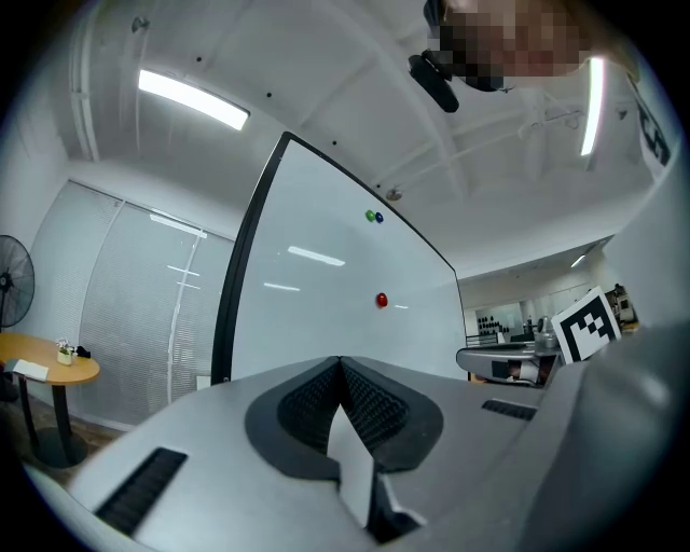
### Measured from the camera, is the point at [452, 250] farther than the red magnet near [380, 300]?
Yes.

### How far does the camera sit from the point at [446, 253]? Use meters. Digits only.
3.016

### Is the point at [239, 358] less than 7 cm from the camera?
No.

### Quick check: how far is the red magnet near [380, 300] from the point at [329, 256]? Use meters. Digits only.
0.138

